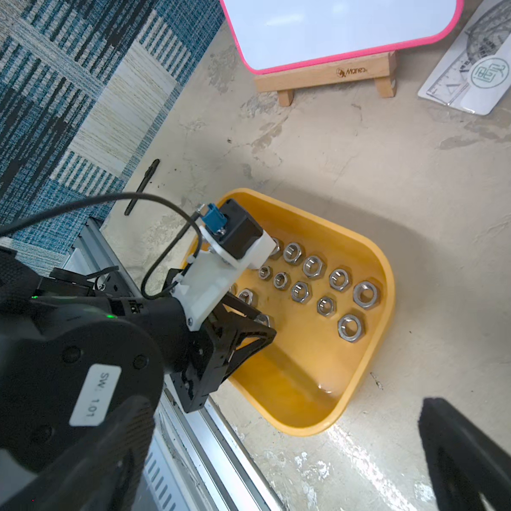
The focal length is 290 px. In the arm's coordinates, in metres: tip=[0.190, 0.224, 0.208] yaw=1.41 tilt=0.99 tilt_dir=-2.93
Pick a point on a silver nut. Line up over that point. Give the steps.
Silver nut: at (348, 323)
Going straight down, the gripper lands at: (396, 404)
Offset right in the image ≈ -0.037 m
Offset up in the image ≈ 0.069 m
Image right, in the arm's axes = (cos(yaw), sin(yaw)) = (cos(1.41), sin(1.41)) = (0.160, 0.987)
Image up, in the arm's axes = (-sin(yaw), cos(yaw)) = (-0.987, 0.160)
Move = offset right · image right + offset up · image up = -0.037 · (0.160, 0.987) + 0.069 · (-0.987, 0.160) = (-0.074, -0.025) m
Target = tip + move = (0.190, 0.224) + (-0.074, -0.025) = (0.116, 0.199) m
Distance to move = √((-0.074)² + (-0.025)²) = 0.078 m
Lined up already (within 0.02 m)? 0.078 ≥ 0.02, so no
